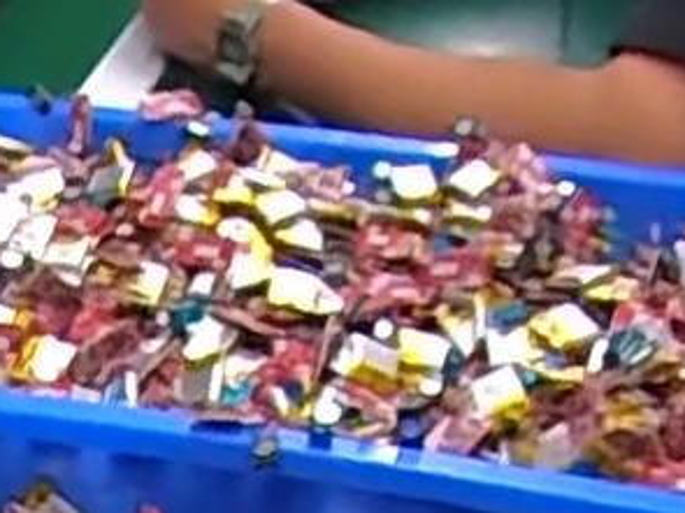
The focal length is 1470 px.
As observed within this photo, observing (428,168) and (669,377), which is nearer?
(669,377)

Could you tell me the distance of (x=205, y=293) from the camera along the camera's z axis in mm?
591

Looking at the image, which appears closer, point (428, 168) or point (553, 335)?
point (553, 335)

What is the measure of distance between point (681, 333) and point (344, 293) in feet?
0.430

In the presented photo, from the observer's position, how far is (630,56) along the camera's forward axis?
2.240 ft

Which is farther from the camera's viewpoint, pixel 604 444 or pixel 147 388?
pixel 147 388

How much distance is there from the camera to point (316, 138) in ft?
2.191

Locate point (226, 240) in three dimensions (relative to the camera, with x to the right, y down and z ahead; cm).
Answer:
(-4.8, -0.7, 60.2)

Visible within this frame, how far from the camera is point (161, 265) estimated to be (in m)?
0.601

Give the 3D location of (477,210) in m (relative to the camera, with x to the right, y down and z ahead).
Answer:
(0.057, -0.020, 0.632)

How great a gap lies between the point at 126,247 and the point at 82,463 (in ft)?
0.429

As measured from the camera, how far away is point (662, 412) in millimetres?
506

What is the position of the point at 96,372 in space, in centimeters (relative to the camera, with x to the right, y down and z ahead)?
(-9.0, 4.2, 53.3)

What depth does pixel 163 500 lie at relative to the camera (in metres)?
0.504

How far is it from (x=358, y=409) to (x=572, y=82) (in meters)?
0.254

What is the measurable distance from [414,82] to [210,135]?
160 mm

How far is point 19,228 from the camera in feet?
2.004

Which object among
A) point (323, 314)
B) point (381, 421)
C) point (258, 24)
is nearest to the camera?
point (381, 421)

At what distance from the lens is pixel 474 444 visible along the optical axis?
0.512 metres

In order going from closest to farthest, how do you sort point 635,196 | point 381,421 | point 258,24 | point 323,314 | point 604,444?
point 604,444, point 381,421, point 323,314, point 635,196, point 258,24

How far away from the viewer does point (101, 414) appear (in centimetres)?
48.2

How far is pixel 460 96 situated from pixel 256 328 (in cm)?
27.4

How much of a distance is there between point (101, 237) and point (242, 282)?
63mm
